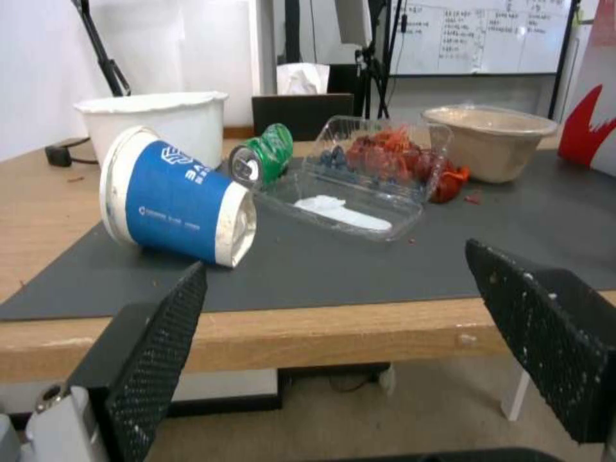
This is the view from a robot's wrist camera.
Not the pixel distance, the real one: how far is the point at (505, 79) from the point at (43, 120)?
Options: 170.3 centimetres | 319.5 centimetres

319.5 centimetres

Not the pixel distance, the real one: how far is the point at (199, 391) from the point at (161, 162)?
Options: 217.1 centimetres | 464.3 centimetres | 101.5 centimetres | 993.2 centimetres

101.5 centimetres

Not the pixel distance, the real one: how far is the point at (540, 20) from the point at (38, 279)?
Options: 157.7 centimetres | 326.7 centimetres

326.7 centimetres

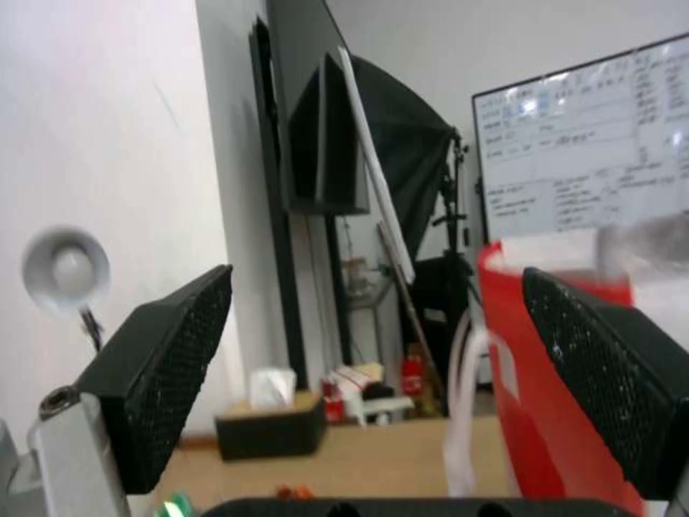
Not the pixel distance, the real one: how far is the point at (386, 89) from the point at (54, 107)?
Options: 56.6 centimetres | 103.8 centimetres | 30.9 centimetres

103.8 centimetres

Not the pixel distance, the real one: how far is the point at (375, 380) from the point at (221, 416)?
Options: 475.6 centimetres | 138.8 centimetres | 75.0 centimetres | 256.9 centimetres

75.0 centimetres

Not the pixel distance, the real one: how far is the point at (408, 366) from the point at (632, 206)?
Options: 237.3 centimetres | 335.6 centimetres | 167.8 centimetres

167.8 centimetres

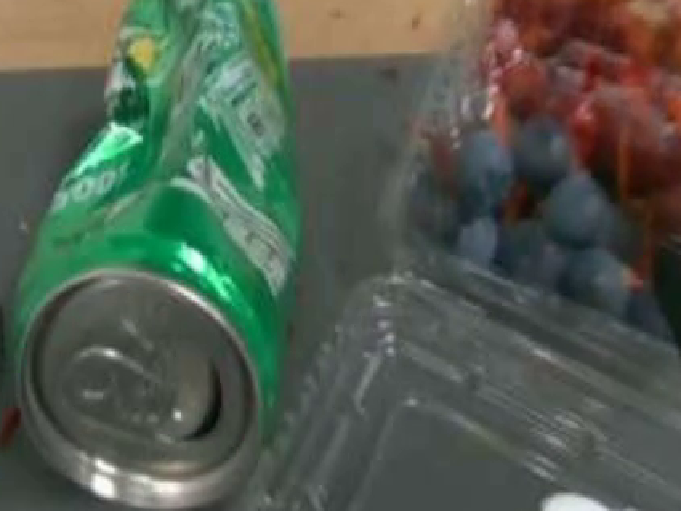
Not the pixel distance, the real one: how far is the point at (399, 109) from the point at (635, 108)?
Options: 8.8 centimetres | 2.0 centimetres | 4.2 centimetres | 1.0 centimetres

8.8 centimetres

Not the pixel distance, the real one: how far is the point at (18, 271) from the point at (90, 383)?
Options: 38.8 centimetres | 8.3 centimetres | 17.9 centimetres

8.3 centimetres

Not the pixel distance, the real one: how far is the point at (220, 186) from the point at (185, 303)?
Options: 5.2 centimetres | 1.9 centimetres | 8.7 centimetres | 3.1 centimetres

3.1 centimetres

